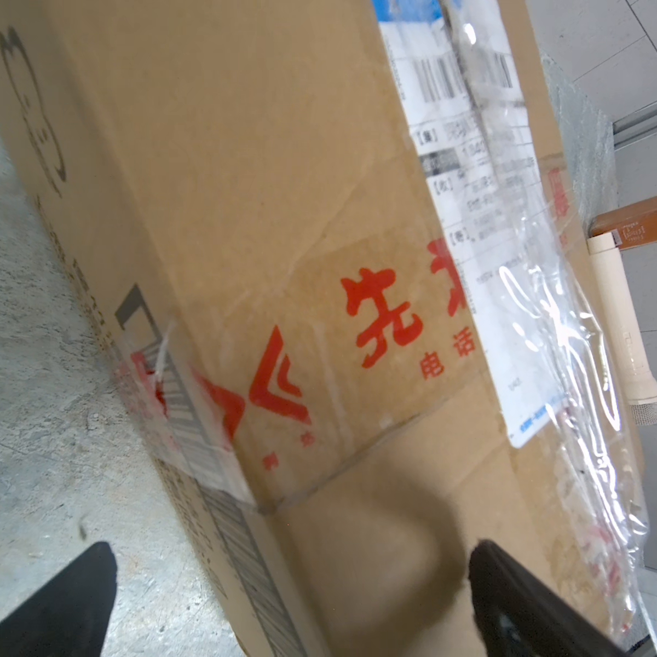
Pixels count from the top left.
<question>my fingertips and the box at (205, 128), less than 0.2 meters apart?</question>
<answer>yes</answer>
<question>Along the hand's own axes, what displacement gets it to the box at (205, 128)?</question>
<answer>left 0.016 meters, then up 0.092 meters, then forward 0.022 meters</answer>
